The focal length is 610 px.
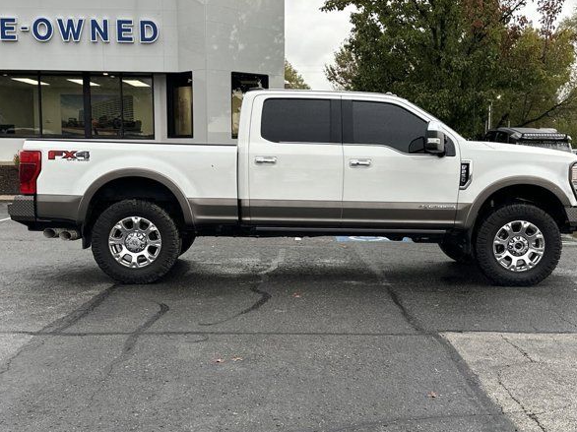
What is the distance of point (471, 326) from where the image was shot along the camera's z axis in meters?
5.33

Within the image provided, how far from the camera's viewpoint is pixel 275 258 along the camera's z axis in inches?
340

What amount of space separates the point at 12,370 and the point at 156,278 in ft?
8.57

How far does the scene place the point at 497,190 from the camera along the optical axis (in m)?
6.61

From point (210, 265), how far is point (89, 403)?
4.41m

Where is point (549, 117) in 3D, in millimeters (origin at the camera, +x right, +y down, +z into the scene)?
(13828, -5208, 31853)

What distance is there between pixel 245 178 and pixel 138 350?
2.56 metres

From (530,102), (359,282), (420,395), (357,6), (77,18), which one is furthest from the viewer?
(530,102)

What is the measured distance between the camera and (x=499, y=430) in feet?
11.0

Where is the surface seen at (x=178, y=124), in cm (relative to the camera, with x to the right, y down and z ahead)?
(-369, -308, 2044)

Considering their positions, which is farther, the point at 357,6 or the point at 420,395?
the point at 357,6

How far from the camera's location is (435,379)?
408 centimetres

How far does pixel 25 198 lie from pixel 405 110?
4295mm

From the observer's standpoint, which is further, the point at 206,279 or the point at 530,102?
the point at 530,102

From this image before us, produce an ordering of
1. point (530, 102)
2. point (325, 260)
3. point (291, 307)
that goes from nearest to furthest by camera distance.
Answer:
point (291, 307) → point (325, 260) → point (530, 102)

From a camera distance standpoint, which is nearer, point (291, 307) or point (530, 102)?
point (291, 307)

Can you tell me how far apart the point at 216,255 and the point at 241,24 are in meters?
12.2

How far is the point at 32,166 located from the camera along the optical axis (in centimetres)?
657

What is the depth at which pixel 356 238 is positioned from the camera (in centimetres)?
1047

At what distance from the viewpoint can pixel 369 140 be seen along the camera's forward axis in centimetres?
668

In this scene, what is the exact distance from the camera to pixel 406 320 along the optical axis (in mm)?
5508

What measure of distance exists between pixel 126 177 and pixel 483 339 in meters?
4.10

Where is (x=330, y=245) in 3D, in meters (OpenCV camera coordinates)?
(0.69, 0.48, 9.91)
